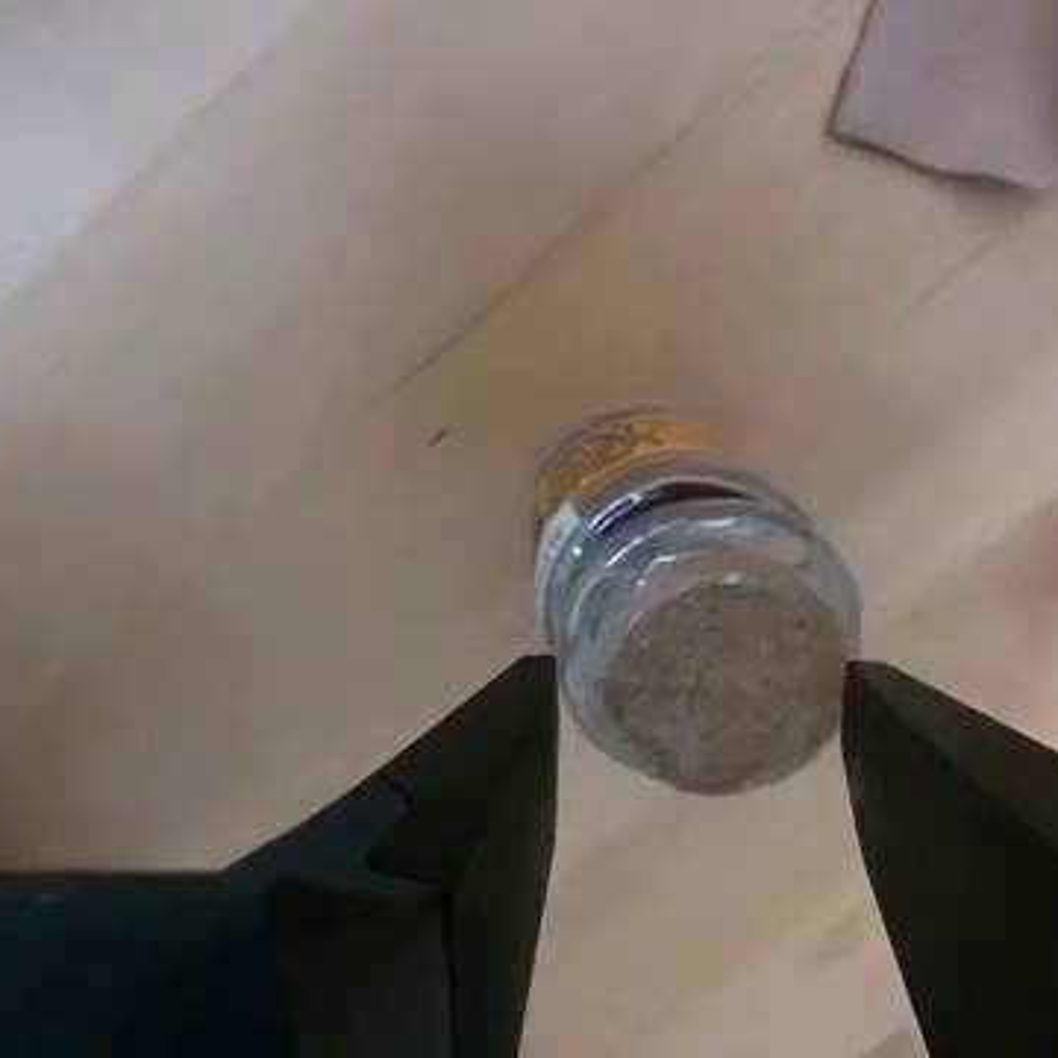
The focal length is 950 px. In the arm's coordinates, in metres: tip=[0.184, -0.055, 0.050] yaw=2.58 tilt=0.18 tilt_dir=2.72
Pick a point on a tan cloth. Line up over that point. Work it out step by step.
Tan cloth: pixel (1003, 89)
Spot straight below the gripper: (678, 703)
Gap right in the picture ~ 0.061 m
Gap up in the picture ~ 0.072 m
Picture right, in the arm's axes = (cos(yaw), sin(yaw)) = (cos(2.58), sin(2.58)) = (-0.846, 0.533)
Picture up, in the arm's axes = (-sin(yaw), cos(yaw)) = (-0.533, -0.846)
Move = gap right * picture right + gap up * picture up = 0.061 * (-0.846, 0.533) + 0.072 * (-0.533, -0.846) = (-0.090, -0.028) m
Target = tip + move = (0.184, -0.055) + (-0.090, -0.028) = (0.094, -0.083) m
Distance to move = sqrt((-0.090)**2 + (-0.028)**2) = 0.094 m
Lined up before moving (within 0.02 m)? 0.094 >= 0.02, so no
